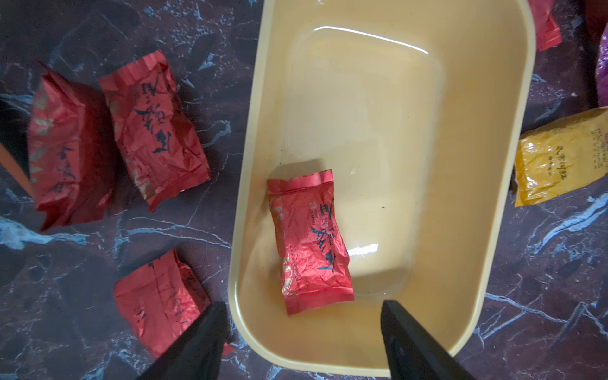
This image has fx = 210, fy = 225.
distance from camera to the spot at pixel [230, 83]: 17.7 centimetres
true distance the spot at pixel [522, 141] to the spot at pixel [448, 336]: 15.4 centimetres
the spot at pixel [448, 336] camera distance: 14.5 centimetres
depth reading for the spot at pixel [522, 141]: 17.2 centimetres
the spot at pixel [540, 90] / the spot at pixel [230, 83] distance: 29.0 centimetres
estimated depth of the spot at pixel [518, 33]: 12.9 centimetres
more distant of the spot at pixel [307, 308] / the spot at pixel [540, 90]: The spot at pixel [540, 90]
